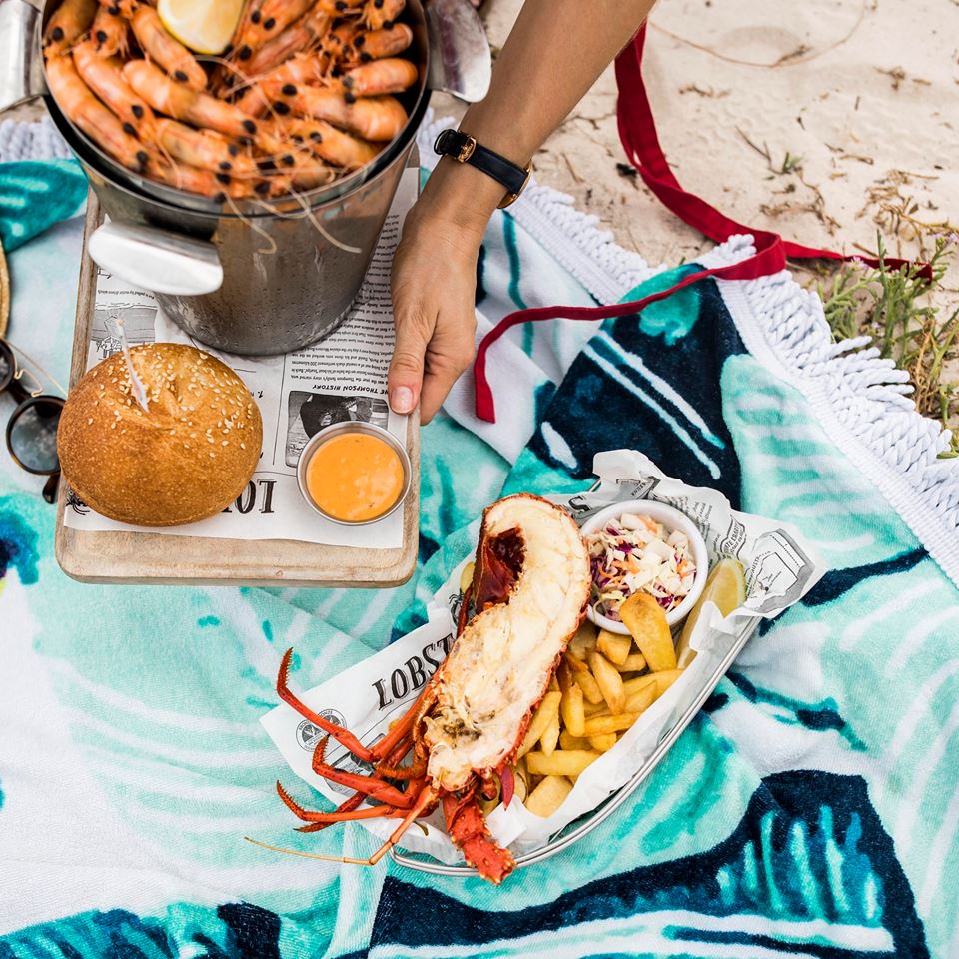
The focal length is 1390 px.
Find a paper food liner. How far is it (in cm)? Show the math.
Pixel: (617, 765)
Edge pixels: (314, 785), (797, 533)
Size in the image = √((797 − 314)² + (785 − 533)²) = 545 px
Actual size ≈ 33.0 cm
Distance = focal length × actual size ÷ size in the image = 1390 × 33.0 ÷ 545 = 84.2 cm
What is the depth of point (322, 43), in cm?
64.8
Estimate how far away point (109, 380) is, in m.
0.744
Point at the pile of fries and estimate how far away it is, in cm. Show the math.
Pixel: (592, 701)
Edge pixels: (486, 815), (660, 607)
Size in the image = √((660 − 486)² + (815 − 607)²) = 271 px
Actual size ≈ 15.8 cm
Distance = focal length × actual size ÷ size in the image = 1390 × 15.8 ÷ 271 = 81.0 cm
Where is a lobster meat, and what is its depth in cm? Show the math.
Pixel: (472, 688)
Edge pixels: (370, 862), (570, 517)
Size in the image = √((570 − 370)² + (862 − 517)²) = 399 px
Actual size ≈ 23.0 cm
Distance = focal length × actual size ÷ size in the image = 1390 × 23.0 ÷ 399 = 80.1 cm
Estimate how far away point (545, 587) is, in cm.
80.8
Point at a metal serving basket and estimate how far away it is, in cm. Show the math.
Pixel: (611, 799)
Edge pixels: (435, 874), (761, 619)
Size in the image = √((761 − 435)² + (874 − 619)²) = 414 px
Actual size ≈ 24.4 cm
Distance = focal length × actual size ÷ size in the image = 1390 × 24.4 ÷ 414 = 81.9 cm
